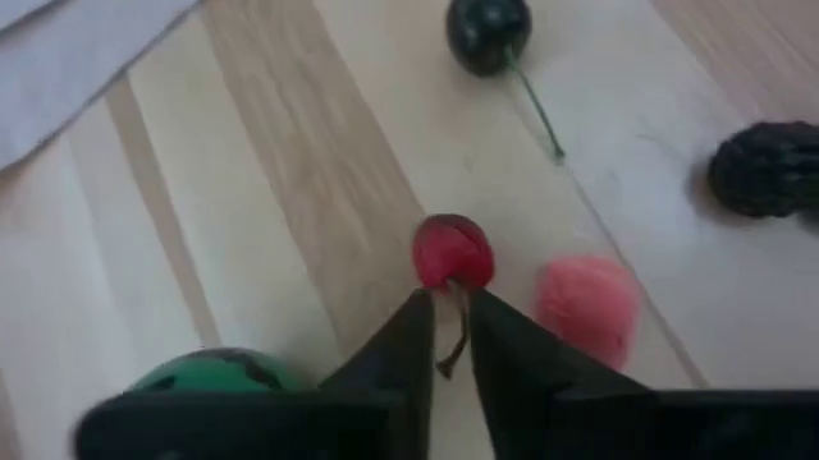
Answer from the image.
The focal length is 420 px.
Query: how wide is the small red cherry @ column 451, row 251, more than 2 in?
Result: Nope
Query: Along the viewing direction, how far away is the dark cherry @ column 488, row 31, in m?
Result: 0.113 m
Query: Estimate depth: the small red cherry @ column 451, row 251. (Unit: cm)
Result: 11.2 cm
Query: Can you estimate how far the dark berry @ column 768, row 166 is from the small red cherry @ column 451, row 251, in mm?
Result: 75 mm
